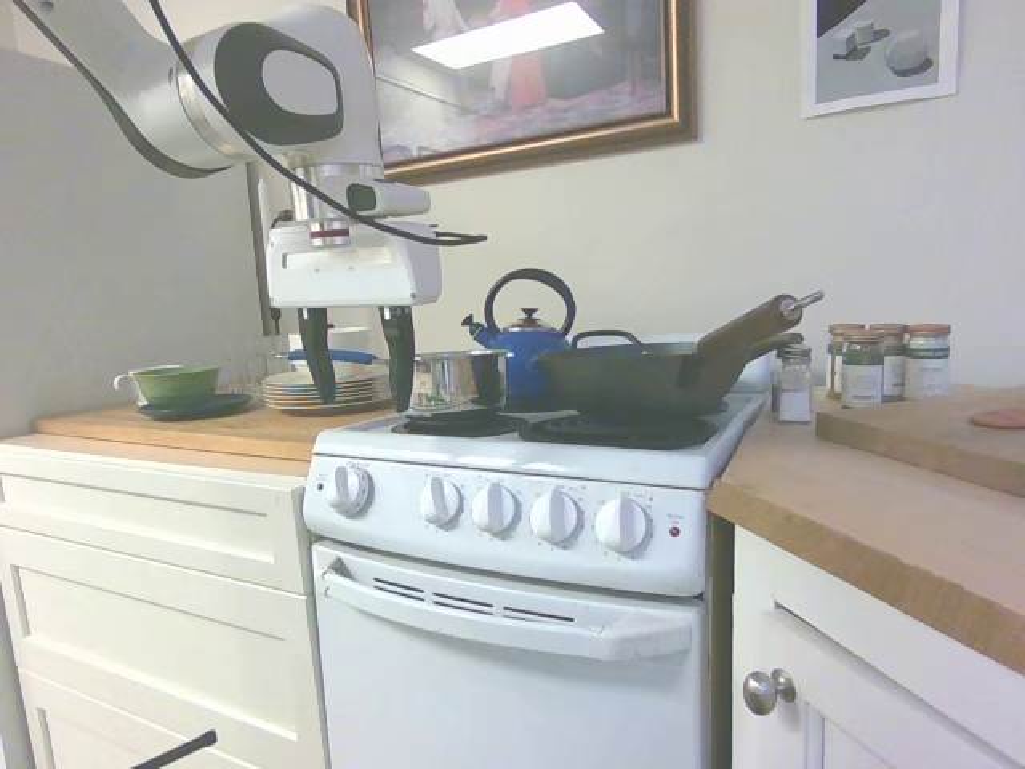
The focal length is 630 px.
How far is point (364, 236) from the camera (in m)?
0.561
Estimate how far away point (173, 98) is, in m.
0.480
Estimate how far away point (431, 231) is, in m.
0.565
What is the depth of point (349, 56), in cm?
54.3
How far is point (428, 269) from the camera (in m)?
0.554
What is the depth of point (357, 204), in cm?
54.2
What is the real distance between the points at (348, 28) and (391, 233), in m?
0.183
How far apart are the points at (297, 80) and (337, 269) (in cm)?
16.5
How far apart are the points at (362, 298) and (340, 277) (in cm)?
3.2
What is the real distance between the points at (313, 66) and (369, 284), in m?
0.178
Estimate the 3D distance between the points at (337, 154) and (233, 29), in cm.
11.9
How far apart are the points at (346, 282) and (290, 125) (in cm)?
14.7
